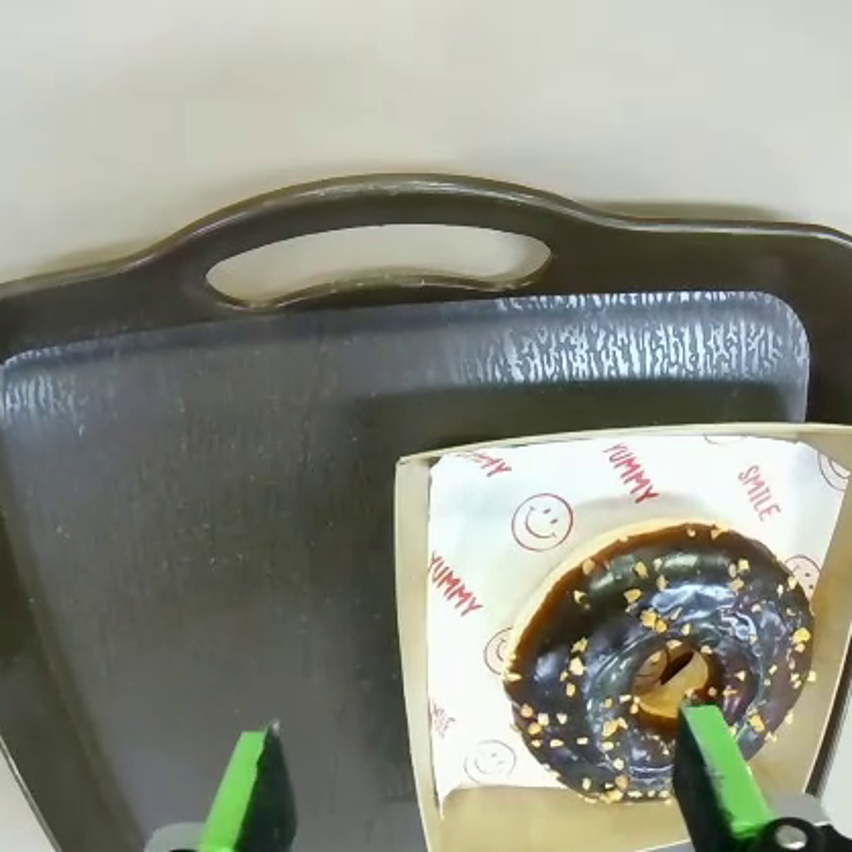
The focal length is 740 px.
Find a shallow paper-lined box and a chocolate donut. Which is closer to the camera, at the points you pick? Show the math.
Shallow paper-lined box: pixel (492, 830), depth ≈ 23.2 cm
Chocolate donut: pixel (689, 592), depth ≈ 19.2 cm
Compare the depths: 19.2 < 23.2
Closer: chocolate donut
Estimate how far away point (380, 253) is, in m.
0.183
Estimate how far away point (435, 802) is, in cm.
22.3
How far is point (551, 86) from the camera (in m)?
0.177
